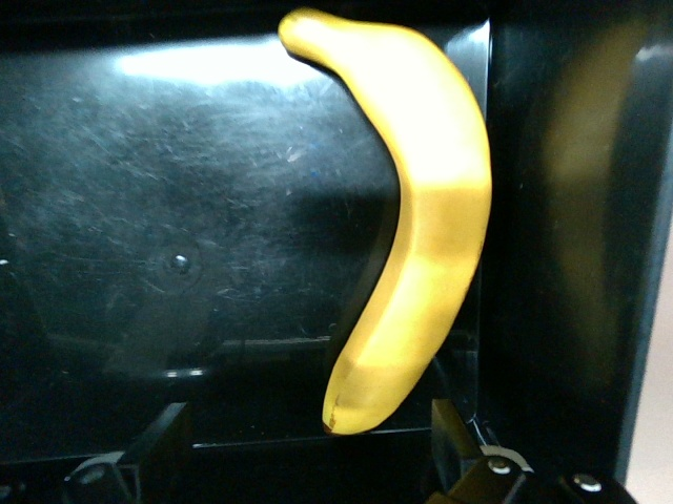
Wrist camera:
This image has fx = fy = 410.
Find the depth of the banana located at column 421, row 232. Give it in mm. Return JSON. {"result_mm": 169}
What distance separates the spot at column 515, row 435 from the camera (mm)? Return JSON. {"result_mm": 193}
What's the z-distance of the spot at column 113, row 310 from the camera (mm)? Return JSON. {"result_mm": 207}
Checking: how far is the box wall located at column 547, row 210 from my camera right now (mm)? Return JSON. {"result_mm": 151}
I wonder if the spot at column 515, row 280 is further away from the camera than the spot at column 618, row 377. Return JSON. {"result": true}
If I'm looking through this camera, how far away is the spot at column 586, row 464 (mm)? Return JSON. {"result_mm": 142}
